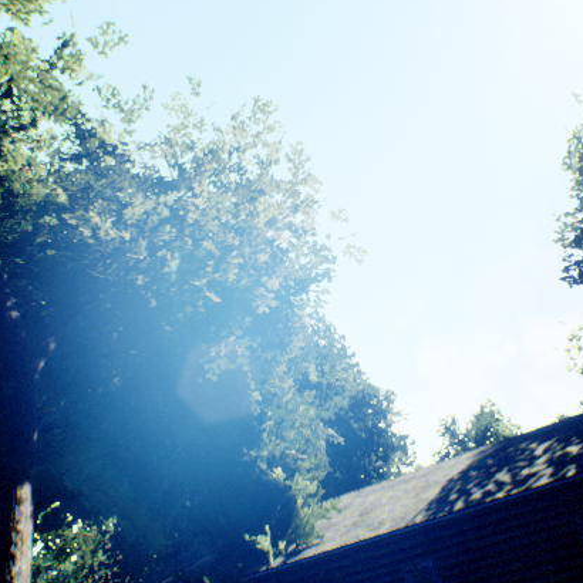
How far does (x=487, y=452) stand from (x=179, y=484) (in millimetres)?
12754

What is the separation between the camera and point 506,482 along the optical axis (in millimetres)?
12485

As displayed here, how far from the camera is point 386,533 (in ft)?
42.6

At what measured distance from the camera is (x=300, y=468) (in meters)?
17.5

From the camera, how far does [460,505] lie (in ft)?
40.4

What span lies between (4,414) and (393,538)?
1327 centimetres

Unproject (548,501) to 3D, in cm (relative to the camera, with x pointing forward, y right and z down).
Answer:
(1215, 698, 569)

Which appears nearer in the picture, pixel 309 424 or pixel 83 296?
pixel 83 296

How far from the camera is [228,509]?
17.7 metres

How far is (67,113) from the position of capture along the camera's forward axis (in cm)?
1259

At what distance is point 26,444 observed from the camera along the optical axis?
976cm

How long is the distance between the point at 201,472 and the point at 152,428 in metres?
2.34

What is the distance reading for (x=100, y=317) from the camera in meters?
14.6

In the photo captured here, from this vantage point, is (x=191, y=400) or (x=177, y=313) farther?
(x=191, y=400)

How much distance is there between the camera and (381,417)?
106 feet

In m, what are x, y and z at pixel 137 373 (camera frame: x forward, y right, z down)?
(15.83, -5.18, 2.76)

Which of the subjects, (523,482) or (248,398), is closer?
(523,482)

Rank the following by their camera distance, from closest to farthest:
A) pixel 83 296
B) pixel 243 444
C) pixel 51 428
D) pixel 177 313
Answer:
1. pixel 177 313
2. pixel 83 296
3. pixel 51 428
4. pixel 243 444

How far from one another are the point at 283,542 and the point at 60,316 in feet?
33.3

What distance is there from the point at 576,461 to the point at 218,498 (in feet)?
38.7

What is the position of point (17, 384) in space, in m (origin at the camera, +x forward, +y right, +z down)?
(10.49, -6.02, 2.05)

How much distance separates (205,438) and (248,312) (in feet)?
19.2

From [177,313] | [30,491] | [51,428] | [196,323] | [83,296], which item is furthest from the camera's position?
[51,428]
